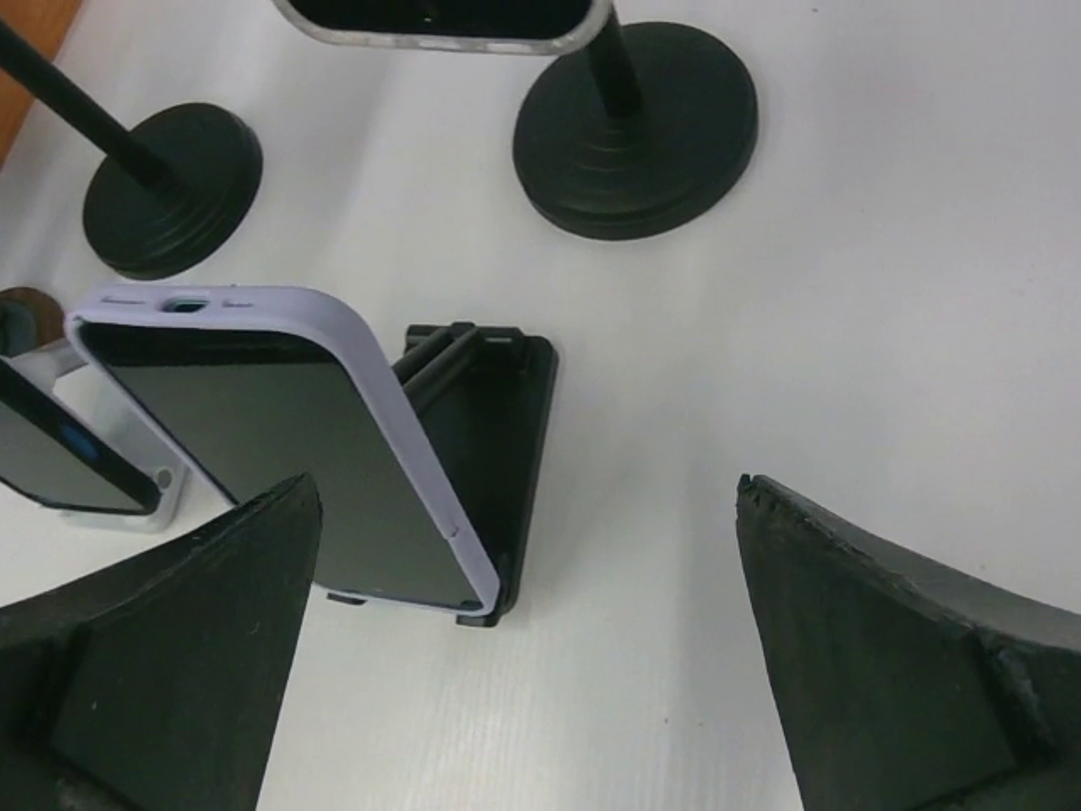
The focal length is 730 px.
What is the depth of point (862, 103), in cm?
30.9
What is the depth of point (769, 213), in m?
0.304
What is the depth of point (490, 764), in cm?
25.8
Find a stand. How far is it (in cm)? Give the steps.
Pixel: (634, 142)
Edges: (539, 209), (733, 54)
Apparent span = √((733 − 539)² + (209 − 54)²) = 248 px
True span ≈ 10.9 cm
Distance from the camera = focal length × true span ÷ apparent span = 730 × 10.9 ÷ 248 = 32.1 cm
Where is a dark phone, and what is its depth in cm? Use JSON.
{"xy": [250, 396], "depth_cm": 17.1}
